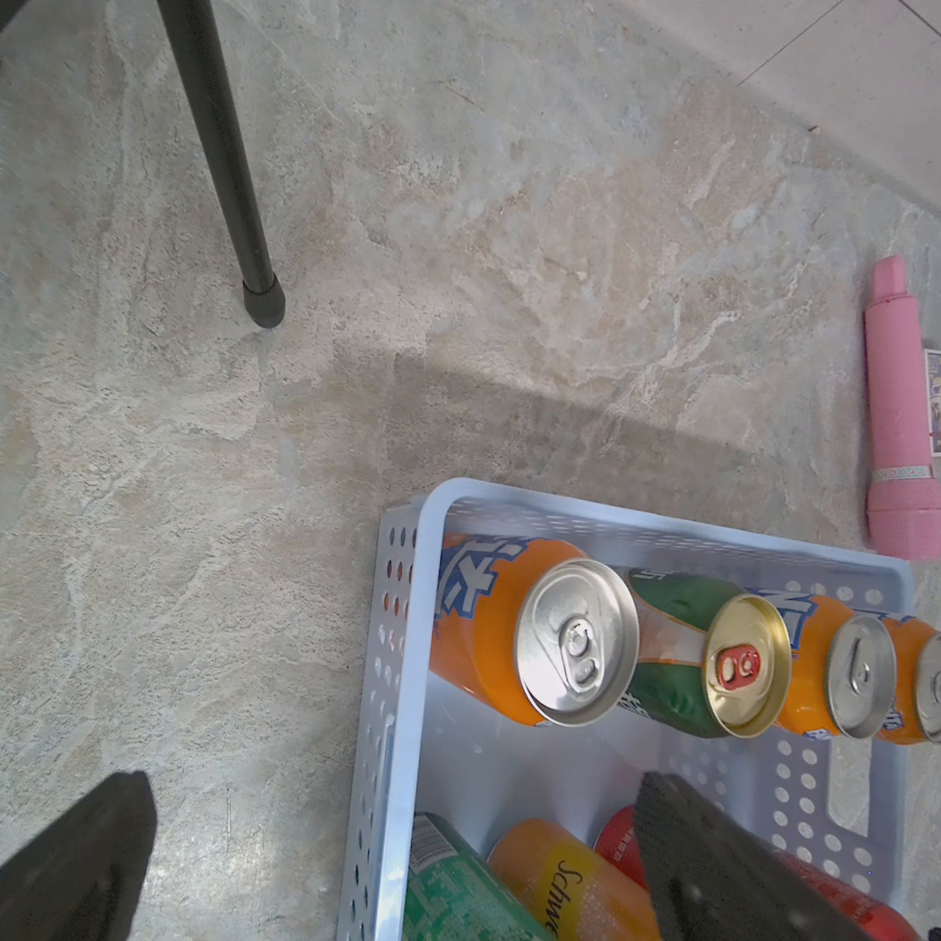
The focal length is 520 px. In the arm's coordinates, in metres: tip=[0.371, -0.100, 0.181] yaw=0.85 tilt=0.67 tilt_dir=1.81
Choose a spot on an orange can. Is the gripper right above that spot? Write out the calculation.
Orange can: pixel (535, 615)
Going straight down, the gripper lands at: (251, 631)
Gap right in the image ~ 0.076 m
Gap up in the image ~ 0.018 m
Image right, in the arm's axes = (cos(yaw), sin(yaw)) = (cos(0.85), sin(0.85)) = (0.660, 0.751)
Image up, in the arm's axes = (-sin(yaw), cos(yaw)) = (-0.751, 0.660)
Move = gap right * image right + gap up * image up = 0.076 * (0.660, 0.751) + 0.018 * (-0.751, 0.660) = (0.037, 0.069) m
New position = tip + move = (0.371, -0.100) + (0.037, 0.069) = (0.408, -0.031) m
Distance to move = sqrt(0.037**2 + 0.069**2) = 0.078 m
Lined up (within 0.02 m)? 0.078 >= 0.02, so no
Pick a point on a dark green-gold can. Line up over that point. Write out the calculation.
Dark green-gold can: pixel (713, 671)
Going straight down, the gripper lands at: (251, 631)
Gap right in the image ~ 0.160 m
Gap up in the image ~ -0.007 m
Image right, in the arm's axes = (cos(yaw), sin(yaw)) = (cos(0.85), sin(0.85)) = (0.660, 0.751)
Image up, in the arm's axes = (-sin(yaw), cos(yaw)) = (-0.751, 0.660)
Move = gap right * image right + gap up * image up = 0.160 * (0.660, 0.751) + (-0.007) * (-0.751, 0.660) = (0.111, 0.116) m
New position = tip + move = (0.371, -0.100) + (0.111, 0.116) = (0.482, 0.016) m
Distance to move = sqrt(0.111**2 + 0.116**2) = 0.161 m
Lined up to begin with (within 0.02 m)? 0.161 >= 0.02, so no
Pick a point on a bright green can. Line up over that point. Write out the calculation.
Bright green can: pixel (462, 906)
Going straight down, the gripper lands at: (251, 631)
Gap right in the image ~ 0.071 m
Gap up in the image ~ -0.093 m
Image right, in the arm's axes = (cos(yaw), sin(yaw)) = (cos(0.85), sin(0.85)) = (0.660, 0.751)
Image up, in the arm's axes = (-sin(yaw), cos(yaw)) = (-0.751, 0.660)
Move = gap right * image right + gap up * image up = 0.071 * (0.660, 0.751) + (-0.093) * (-0.751, 0.660) = (0.117, -0.008) m
New position = tip + move = (0.371, -0.100) + (0.117, -0.008) = (0.488, -0.108) m
Distance to move = sqrt(0.117**2 + (-0.008)**2) = 0.117 m
Lined up to begin with (within 0.02 m)? 0.117 >= 0.02, so no
